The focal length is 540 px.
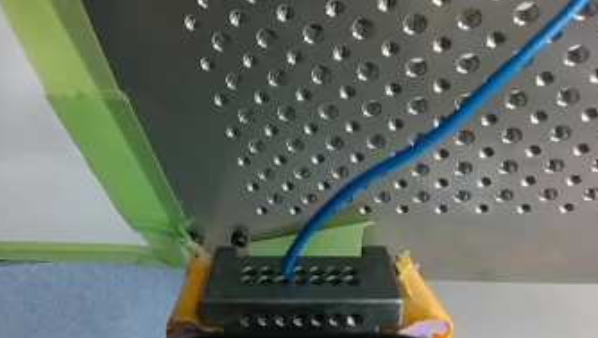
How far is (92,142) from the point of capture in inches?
11.62

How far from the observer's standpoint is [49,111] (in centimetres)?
28.6

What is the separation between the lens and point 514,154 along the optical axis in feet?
0.843

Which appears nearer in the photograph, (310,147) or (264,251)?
(310,147)

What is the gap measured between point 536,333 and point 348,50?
261 mm

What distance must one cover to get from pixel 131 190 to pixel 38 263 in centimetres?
14.5

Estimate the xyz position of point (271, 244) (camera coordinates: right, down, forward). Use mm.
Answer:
(-17, 47, 336)

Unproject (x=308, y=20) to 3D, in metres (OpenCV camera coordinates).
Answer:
(0.004, -0.060, 0.223)

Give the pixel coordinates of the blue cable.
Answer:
[450,126]

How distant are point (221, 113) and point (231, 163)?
3.5 cm

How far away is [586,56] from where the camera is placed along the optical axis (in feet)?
0.716

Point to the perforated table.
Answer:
[536,204]

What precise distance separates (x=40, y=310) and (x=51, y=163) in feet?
0.580

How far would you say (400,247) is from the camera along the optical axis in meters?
0.322

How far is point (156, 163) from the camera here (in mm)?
300

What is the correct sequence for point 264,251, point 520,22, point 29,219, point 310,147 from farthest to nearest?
point 29,219
point 264,251
point 310,147
point 520,22

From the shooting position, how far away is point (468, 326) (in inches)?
15.08

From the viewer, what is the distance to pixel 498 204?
0.283 m

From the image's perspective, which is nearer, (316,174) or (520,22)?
(520,22)
